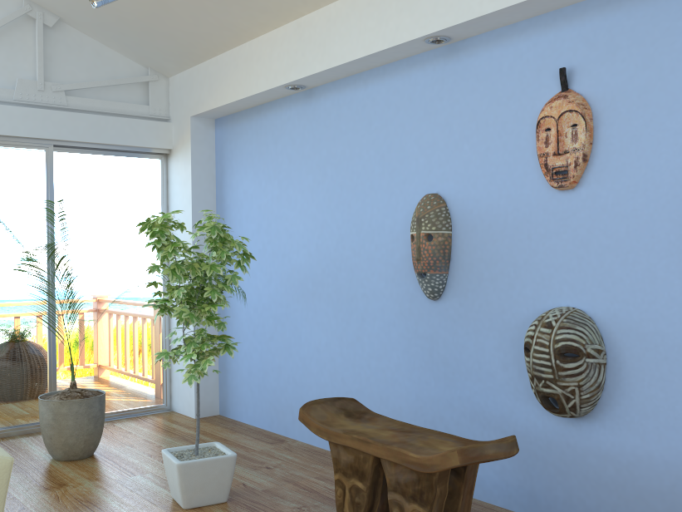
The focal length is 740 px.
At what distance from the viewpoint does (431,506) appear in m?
2.72

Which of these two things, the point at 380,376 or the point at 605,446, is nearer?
the point at 605,446

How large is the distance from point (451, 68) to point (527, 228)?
2.99 ft

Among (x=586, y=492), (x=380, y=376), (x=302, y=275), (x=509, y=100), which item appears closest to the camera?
(x=586, y=492)

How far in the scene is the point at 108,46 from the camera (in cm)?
538

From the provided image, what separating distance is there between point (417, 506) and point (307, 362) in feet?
6.25

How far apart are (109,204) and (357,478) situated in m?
3.23

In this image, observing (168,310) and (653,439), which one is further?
(168,310)

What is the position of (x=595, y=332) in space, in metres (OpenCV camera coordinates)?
(1.02, 0.31, 2.97)

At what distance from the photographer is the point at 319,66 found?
13.5 feet

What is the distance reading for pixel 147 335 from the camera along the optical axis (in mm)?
5591

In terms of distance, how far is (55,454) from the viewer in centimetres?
428

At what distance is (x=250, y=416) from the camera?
5.14m

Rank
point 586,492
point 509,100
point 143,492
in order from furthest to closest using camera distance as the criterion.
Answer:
point 143,492 > point 509,100 > point 586,492

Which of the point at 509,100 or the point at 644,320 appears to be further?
the point at 509,100

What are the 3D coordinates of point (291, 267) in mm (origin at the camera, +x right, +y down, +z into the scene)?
(-314, 72, 4712)

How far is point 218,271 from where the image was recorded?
3434mm

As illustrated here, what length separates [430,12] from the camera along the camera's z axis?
3433 millimetres

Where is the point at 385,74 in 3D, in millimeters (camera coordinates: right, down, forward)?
(238, -983, 3987)

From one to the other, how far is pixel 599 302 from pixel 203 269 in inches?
68.9

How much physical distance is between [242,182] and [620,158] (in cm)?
290

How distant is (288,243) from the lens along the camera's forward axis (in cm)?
474

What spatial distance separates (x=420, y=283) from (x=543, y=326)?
31.7 inches
